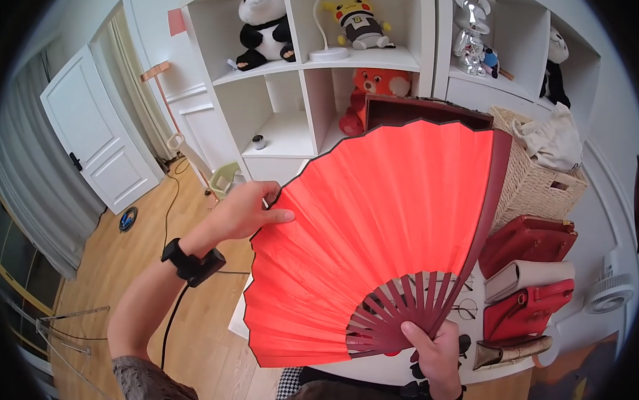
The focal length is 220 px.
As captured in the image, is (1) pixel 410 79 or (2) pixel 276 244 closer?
(2) pixel 276 244

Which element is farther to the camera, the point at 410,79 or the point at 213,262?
the point at 410,79

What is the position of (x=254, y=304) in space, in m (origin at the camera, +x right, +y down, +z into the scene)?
(-0.114, 0.182, 0.338)

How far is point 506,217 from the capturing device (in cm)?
40.8

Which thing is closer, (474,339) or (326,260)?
(326,260)

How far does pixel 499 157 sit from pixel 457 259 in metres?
0.14

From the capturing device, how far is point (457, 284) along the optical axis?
21.0cm

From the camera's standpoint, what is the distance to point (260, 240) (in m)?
0.33

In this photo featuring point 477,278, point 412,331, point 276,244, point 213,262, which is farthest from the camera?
point 477,278

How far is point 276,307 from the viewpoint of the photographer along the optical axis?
0.32 m

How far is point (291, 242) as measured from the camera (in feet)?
1.01

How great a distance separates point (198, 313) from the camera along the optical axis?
3.562ft

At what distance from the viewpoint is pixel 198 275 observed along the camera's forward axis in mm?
262

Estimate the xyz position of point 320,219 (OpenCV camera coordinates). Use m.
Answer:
(0.001, 0.027, 0.297)

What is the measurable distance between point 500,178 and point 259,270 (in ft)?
1.25

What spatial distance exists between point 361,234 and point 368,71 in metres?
0.62

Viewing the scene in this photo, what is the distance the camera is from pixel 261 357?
1.063 ft

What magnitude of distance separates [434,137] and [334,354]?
0.35 metres

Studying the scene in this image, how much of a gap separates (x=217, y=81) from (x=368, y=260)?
753 millimetres

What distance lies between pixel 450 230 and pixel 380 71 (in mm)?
616

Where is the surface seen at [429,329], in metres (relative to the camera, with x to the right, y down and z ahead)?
(0.143, 0.165, 0.219)

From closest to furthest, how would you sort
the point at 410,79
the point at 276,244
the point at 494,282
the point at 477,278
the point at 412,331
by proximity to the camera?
the point at 412,331, the point at 276,244, the point at 494,282, the point at 477,278, the point at 410,79

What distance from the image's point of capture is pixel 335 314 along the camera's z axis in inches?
10.84
